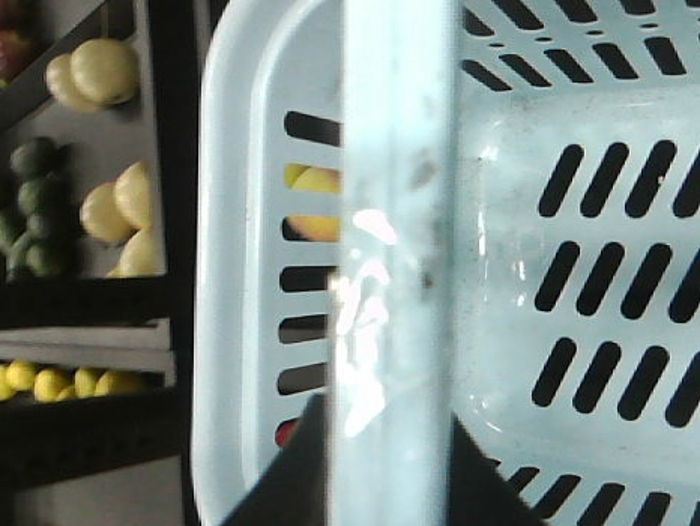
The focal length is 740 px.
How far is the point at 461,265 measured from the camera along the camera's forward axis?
1.053 feet

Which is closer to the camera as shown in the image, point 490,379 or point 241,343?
point 241,343

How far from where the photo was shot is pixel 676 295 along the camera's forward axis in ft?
0.957

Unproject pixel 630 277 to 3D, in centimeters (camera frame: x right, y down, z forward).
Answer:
(11.4, 0.6, 30.0)

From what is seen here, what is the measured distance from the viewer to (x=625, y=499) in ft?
0.931

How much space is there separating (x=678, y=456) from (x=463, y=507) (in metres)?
0.237

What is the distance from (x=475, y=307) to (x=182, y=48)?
0.643m

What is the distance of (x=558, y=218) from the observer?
31.4cm

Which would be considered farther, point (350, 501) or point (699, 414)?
point (699, 414)

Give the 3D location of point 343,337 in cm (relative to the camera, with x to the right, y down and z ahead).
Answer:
(-0.1, 0.8, 7.9)

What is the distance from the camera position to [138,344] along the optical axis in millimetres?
891

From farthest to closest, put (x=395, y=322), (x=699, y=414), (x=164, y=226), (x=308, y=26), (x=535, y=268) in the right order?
1. (x=164, y=226)
2. (x=535, y=268)
3. (x=699, y=414)
4. (x=308, y=26)
5. (x=395, y=322)

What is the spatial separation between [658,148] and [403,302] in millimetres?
249

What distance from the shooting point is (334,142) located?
261 mm

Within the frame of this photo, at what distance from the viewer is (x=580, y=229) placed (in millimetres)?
309

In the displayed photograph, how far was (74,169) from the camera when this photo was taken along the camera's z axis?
116.9cm
